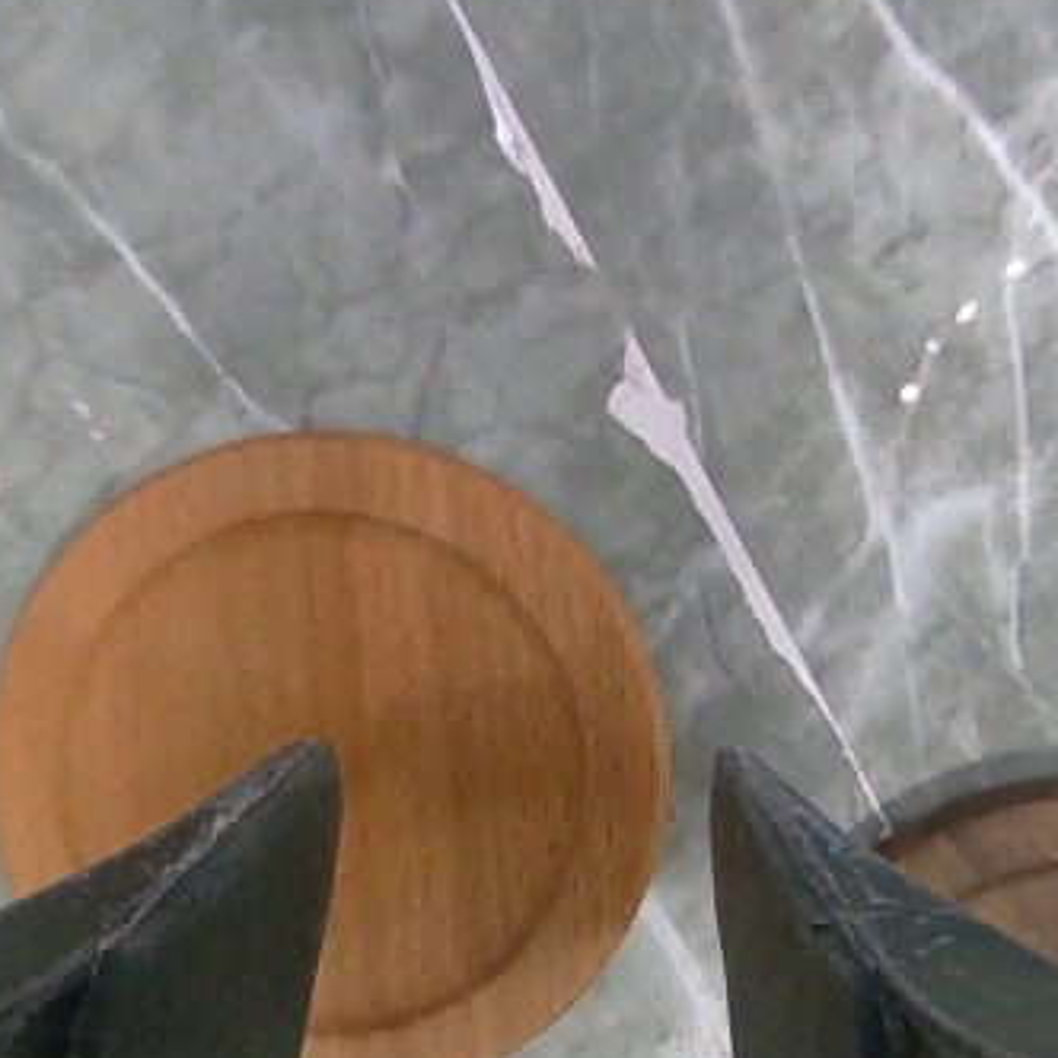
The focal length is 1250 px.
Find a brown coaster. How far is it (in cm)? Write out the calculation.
Position in the image: (364, 594)
Edge pixels: (69, 552), (618, 940)
Apparent size = √((618 − 69)² + (940 − 552)²) = 672 px
Physical size ≈ 8.8 cm
Depth = focal length × physical size ÷ apparent size = 1250 × 8.8 ÷ 672 = 16.4 cm
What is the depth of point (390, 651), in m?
0.164
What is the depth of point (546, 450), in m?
0.168
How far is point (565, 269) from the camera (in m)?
0.166
